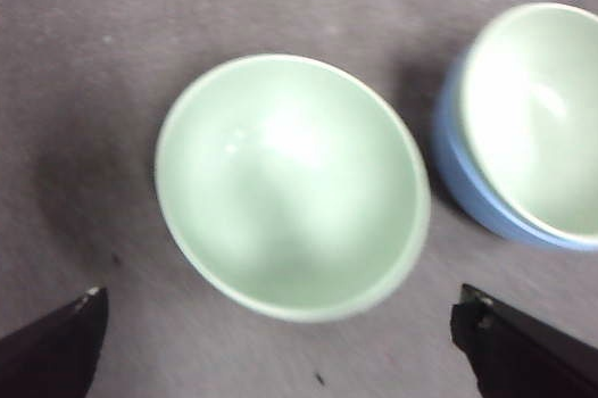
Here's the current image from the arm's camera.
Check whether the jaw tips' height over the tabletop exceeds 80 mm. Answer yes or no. Yes.
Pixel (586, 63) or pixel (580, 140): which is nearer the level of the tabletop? Pixel (580, 140).
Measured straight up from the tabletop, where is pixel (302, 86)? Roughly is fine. 43 mm.
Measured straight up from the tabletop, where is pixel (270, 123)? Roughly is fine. 21 mm.
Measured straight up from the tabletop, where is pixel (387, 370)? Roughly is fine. 0 mm.
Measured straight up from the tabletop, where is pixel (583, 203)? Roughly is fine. 30 mm.
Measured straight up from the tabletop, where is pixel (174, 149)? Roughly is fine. 49 mm.
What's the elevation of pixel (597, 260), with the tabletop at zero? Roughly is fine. 0 mm.
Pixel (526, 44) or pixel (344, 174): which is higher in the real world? Pixel (526, 44).
